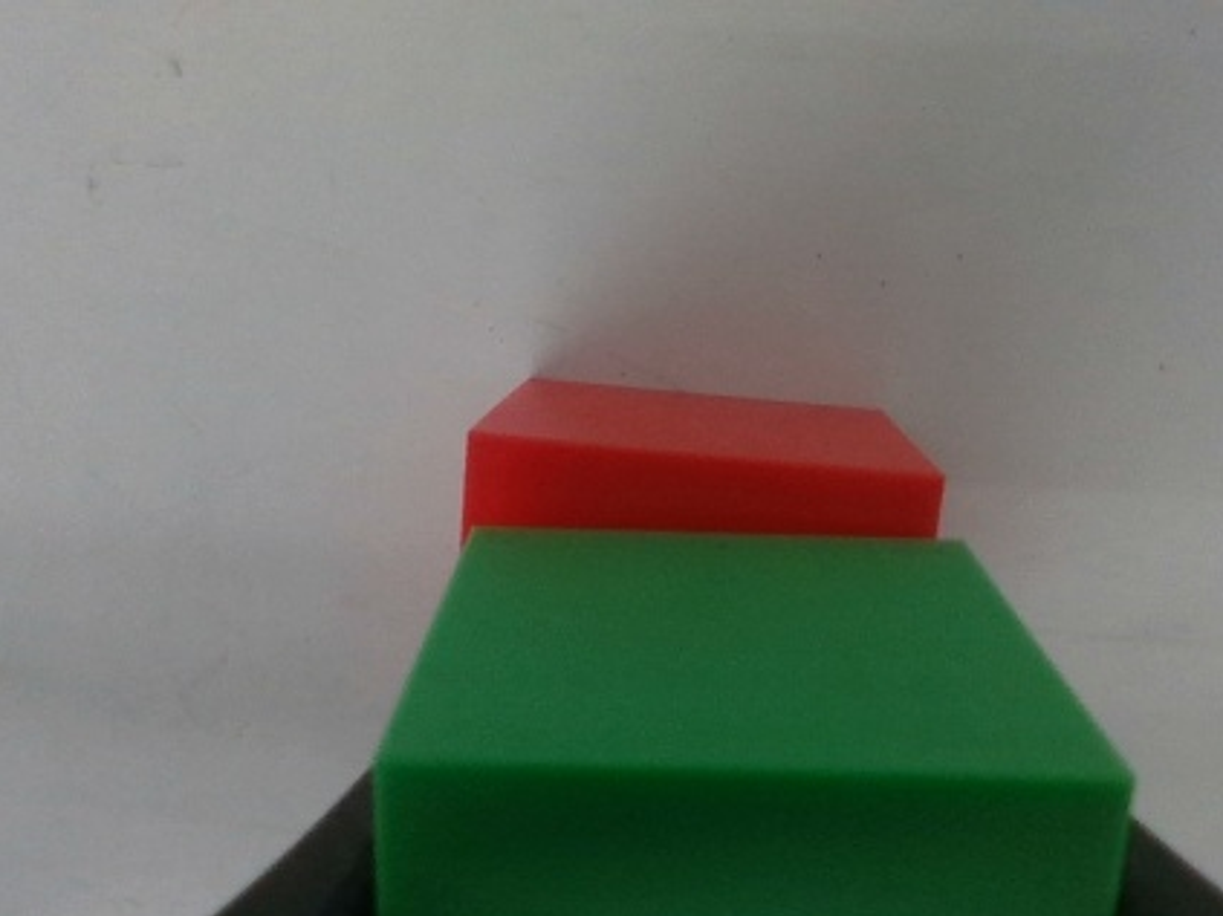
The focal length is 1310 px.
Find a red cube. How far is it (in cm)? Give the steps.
Position in the image: (704, 469)
Opposite edges: (466, 459), (926, 459)
Span in the image = 926 - 466 = 460 px
Actual span ≈ 5.9 cm
Distance from the camera = focal length × actual span / span in the image = 1310 × 5.9 / 460 = 16.8 cm
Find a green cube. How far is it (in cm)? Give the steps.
Position in the image: (747, 781)
Opposite edges: (377, 784), (1131, 784)
Span in the image = 1131 - 377 = 754 px
Actual span ≈ 5.6 cm
Distance from the camera = focal length × actual span / span in the image = 1310 × 5.6 / 754 = 9.7 cm
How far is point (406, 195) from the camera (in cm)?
17.5
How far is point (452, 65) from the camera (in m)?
0.17
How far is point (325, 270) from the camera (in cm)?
17.8
